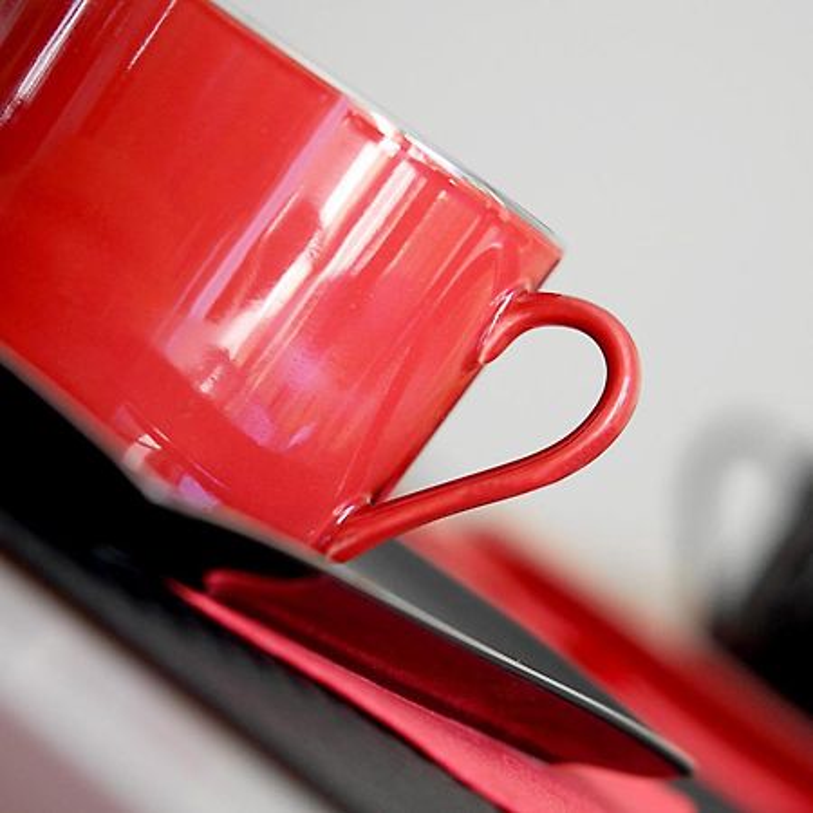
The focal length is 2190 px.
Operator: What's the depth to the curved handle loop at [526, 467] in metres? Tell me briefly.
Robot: Roughly 0.371 metres.
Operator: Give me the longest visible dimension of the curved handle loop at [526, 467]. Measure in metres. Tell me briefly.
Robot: close to 0.062 metres
